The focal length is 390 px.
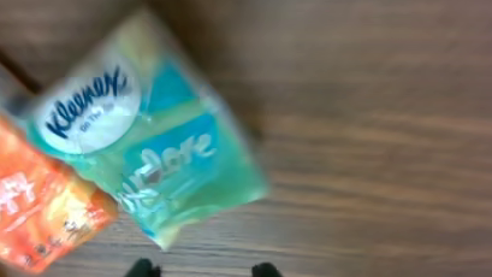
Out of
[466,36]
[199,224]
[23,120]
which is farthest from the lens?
[199,224]

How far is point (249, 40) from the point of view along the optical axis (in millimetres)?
143

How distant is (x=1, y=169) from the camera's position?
0.13 meters

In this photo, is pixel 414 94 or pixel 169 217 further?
pixel 414 94

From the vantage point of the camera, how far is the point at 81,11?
5.18 inches

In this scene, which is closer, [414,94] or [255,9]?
[255,9]

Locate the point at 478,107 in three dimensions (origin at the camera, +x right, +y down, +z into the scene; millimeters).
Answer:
(93, -12, 164)

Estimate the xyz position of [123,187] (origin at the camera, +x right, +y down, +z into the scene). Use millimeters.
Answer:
(-40, 16, 124)

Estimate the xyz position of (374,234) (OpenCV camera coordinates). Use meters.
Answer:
(0.060, 0.045, 0.189)

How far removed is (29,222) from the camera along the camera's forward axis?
0.14 m

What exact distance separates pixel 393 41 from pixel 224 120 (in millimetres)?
72

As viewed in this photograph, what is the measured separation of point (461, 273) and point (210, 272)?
0.13 meters

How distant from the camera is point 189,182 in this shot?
12.8 centimetres

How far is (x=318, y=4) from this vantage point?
0.14 m

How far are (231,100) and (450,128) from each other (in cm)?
9.2

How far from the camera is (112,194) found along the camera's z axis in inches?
4.96

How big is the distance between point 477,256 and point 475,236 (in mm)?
13

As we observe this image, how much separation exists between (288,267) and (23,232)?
4.73 inches

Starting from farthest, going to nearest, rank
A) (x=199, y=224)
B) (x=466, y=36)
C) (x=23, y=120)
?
(x=199, y=224)
(x=466, y=36)
(x=23, y=120)

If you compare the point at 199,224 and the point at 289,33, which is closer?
the point at 289,33

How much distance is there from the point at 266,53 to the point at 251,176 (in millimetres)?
46

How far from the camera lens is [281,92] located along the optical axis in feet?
0.50

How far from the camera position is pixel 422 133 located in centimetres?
16.7
